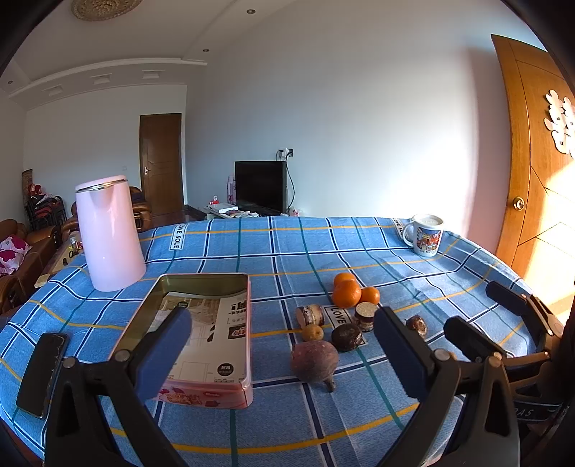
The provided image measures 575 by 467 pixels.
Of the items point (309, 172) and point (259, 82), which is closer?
point (309, 172)

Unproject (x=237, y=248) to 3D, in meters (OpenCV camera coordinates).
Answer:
(-0.100, 0.007, 0.500)

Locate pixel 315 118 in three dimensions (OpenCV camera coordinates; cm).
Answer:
(27.0, -100.1, 150.5)

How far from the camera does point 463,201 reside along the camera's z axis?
890 millimetres

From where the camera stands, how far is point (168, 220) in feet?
11.922

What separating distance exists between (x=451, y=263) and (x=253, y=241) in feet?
1.696

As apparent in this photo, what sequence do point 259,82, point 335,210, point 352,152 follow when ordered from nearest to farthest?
point 352,152 → point 335,210 → point 259,82

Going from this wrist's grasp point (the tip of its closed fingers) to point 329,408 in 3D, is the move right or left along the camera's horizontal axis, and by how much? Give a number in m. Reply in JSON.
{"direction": "right", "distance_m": 0.048}

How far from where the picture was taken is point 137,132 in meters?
3.072

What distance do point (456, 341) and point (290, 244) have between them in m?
0.438

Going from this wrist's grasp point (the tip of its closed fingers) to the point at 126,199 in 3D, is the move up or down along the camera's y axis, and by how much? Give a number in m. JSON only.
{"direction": "up", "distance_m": 0.125}

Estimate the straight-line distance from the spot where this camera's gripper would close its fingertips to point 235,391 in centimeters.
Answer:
10.3

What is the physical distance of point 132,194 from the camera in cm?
291.3

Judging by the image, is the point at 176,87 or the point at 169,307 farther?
the point at 176,87

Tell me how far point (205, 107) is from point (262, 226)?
337.9 cm

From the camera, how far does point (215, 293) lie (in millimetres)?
351

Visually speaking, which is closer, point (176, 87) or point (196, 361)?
point (196, 361)

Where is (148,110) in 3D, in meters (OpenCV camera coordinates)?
(-2.534, -2.600, 3.045)

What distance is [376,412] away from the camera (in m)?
0.157

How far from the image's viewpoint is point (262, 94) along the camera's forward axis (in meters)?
1.863

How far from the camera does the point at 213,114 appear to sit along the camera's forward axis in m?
2.709

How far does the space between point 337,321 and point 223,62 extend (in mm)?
3427

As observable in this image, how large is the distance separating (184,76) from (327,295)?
177.60 inches

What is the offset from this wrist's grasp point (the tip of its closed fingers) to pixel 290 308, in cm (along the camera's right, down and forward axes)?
(1.4, 6.1, 19.7)

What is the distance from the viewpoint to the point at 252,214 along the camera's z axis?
6.695 ft

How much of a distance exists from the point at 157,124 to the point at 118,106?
949mm

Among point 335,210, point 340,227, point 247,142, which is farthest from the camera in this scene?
point 247,142
